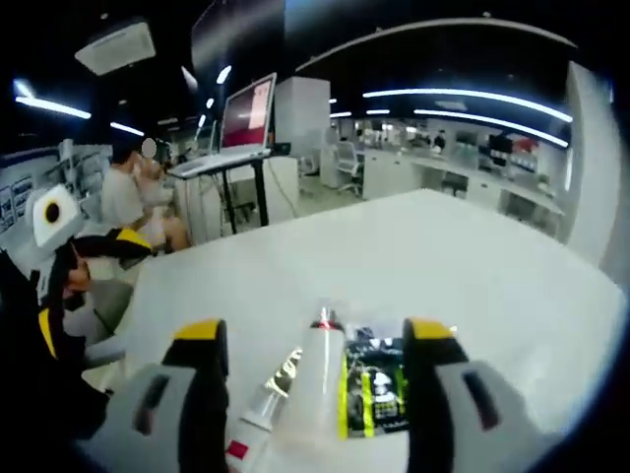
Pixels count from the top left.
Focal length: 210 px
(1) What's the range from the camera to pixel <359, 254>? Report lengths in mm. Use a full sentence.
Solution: Pixel <359, 254> sits 396 mm from the camera.
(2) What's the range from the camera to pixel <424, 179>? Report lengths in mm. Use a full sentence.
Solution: Pixel <424, 179> sits 2520 mm from the camera.
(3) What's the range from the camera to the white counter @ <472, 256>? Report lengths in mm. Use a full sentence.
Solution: The white counter @ <472, 256> sits 357 mm from the camera.
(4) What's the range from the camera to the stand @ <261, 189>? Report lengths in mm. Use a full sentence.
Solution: The stand @ <261, 189> sits 758 mm from the camera.
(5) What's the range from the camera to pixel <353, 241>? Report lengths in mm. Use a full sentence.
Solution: Pixel <353, 241> sits 443 mm from the camera.
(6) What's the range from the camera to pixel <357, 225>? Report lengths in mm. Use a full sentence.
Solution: Pixel <357, 225> sits 522 mm from the camera.
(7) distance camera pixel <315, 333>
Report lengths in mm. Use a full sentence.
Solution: Relative to the camera, pixel <315, 333> sits at a depth of 190 mm.
